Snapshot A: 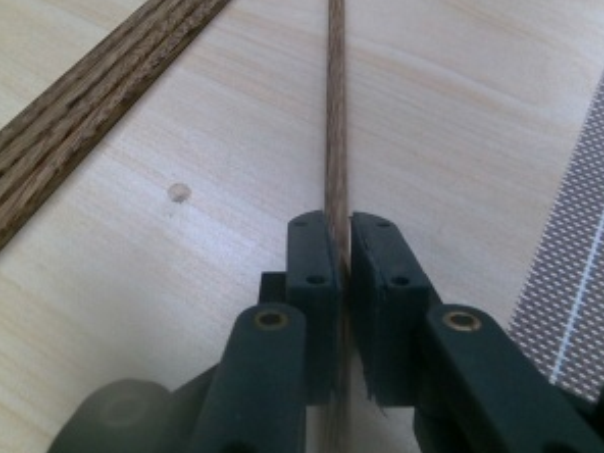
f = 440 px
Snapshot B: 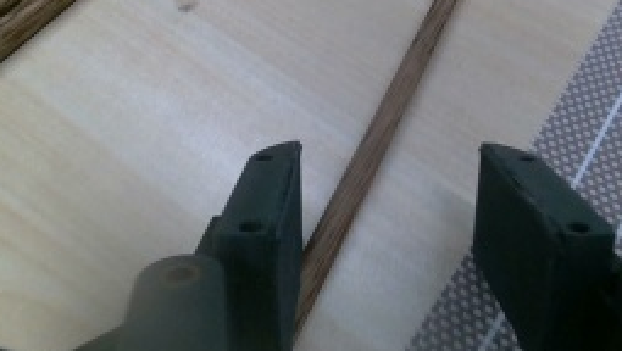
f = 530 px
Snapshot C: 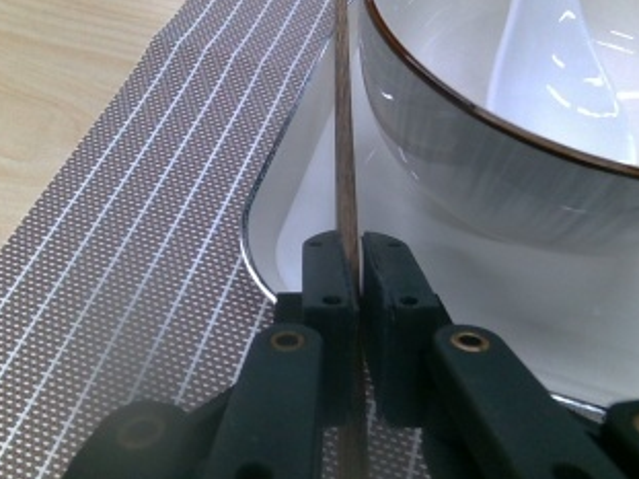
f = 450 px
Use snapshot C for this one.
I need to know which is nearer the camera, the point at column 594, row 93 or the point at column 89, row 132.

the point at column 594, row 93

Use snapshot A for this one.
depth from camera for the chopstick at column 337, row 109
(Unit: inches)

approx. 5.4 in

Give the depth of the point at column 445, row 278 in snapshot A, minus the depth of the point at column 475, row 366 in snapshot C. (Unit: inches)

1.9 in

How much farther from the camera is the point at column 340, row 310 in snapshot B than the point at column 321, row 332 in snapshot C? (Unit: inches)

1.1 in

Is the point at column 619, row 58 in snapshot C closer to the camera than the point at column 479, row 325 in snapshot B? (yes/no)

no

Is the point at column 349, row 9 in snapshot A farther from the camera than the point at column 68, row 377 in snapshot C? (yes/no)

yes

